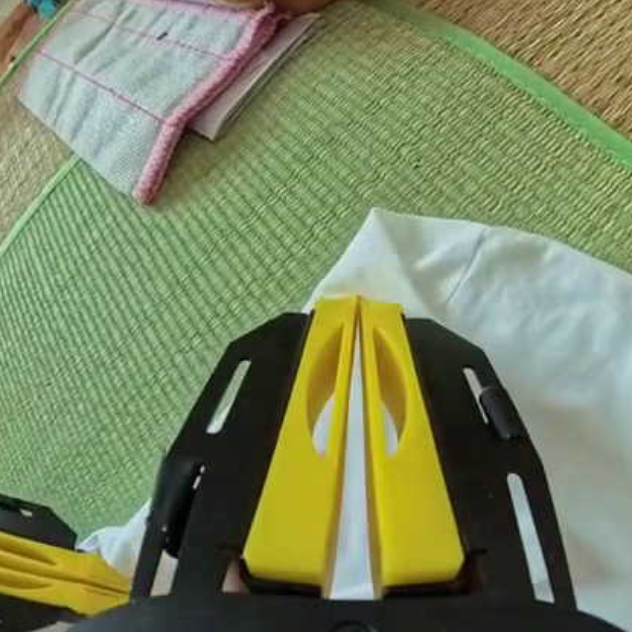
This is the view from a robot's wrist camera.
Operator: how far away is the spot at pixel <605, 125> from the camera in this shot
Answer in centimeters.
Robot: 17.4cm
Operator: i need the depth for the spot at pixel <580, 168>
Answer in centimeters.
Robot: 17.7cm
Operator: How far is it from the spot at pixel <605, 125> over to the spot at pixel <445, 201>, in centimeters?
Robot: 9.7cm
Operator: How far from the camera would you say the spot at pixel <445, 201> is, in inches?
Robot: 8.0in
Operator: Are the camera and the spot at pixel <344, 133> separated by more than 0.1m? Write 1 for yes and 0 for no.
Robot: 1
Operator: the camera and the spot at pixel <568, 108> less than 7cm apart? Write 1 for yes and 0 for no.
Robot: 0
